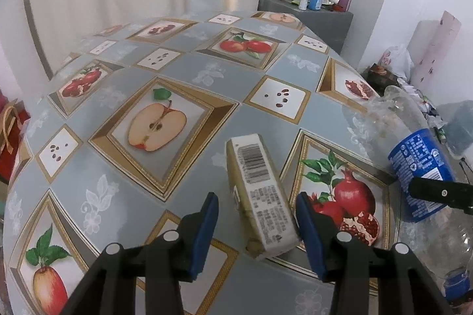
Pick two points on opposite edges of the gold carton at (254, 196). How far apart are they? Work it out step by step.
Physical size: about 2.8 cm
Edge pixels: (236, 201), (282, 189)
Apparent size = sqrt((282 - 236)^2 + (201 - 189)^2) = 48 px
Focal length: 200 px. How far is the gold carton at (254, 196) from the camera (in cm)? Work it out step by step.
Depth = focal length * physical size / apparent size = 200 * 2.8 / 48 = 11.7 cm
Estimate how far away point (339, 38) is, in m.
1.113
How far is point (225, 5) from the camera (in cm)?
87.8
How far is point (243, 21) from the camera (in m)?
0.391
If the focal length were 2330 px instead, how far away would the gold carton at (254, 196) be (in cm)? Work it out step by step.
Depth = focal length * physical size / apparent size = 2330 * 2.8 / 48 = 135.9 cm
